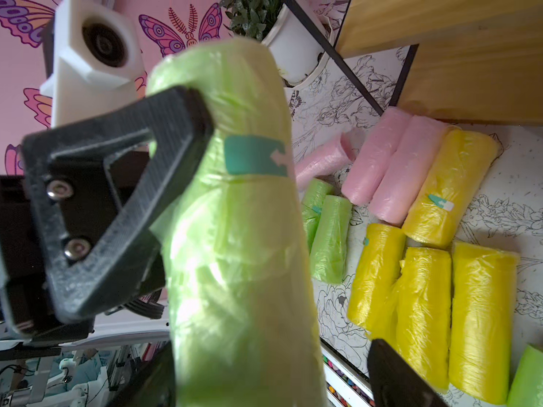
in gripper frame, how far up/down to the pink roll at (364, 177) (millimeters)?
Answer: Shift 34mm down.
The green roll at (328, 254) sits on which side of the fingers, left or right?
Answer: My answer: right.
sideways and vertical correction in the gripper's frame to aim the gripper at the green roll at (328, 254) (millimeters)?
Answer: It's 84mm right and 142mm down.
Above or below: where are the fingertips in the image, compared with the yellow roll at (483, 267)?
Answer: The fingertips appear below the yellow roll at (483, 267) in the image.
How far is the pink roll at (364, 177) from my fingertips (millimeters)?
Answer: Around 337mm to the pink roll at (364, 177).
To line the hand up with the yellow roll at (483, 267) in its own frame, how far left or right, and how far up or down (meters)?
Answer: It's 0.217m right and 0.072m down.
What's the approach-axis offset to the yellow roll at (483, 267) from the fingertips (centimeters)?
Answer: Approximately 14.6cm.
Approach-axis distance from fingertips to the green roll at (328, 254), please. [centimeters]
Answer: I'd say 26.6cm.
